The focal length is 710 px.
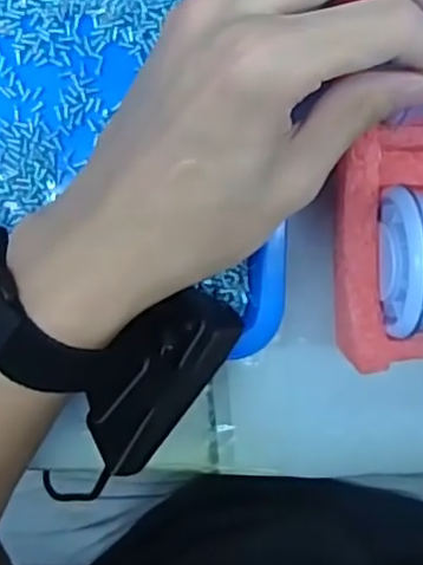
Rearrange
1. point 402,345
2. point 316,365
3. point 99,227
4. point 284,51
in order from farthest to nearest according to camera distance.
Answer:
point 316,365 > point 402,345 > point 99,227 > point 284,51

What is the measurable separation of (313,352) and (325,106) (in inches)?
5.08

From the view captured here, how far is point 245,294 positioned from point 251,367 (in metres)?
0.036

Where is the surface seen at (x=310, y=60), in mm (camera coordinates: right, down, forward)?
(27, -61, 190)

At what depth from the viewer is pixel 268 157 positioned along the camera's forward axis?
0.211m

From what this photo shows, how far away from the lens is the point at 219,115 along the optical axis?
194 millimetres

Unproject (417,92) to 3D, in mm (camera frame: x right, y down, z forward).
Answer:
(67, -62, 225)

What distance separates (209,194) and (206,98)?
2.8 cm

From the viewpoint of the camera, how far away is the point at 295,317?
31.5 centimetres

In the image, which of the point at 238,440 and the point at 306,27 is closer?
the point at 306,27

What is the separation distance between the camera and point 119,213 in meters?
0.217

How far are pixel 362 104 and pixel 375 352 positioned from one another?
0.324ft

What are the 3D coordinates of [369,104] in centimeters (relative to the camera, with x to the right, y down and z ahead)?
(5.1, -5.8, 22.6)

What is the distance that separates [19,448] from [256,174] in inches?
5.44

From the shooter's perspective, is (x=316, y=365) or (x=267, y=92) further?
(x=316, y=365)

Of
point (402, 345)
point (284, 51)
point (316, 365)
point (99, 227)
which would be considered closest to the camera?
point (284, 51)

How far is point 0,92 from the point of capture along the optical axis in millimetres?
297

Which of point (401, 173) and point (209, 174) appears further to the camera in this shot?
point (401, 173)

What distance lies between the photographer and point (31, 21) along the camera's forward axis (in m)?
0.295

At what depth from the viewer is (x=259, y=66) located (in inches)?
7.37

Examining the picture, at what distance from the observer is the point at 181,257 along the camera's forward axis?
219 mm

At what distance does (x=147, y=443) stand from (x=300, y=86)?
14.5cm

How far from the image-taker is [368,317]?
272 millimetres
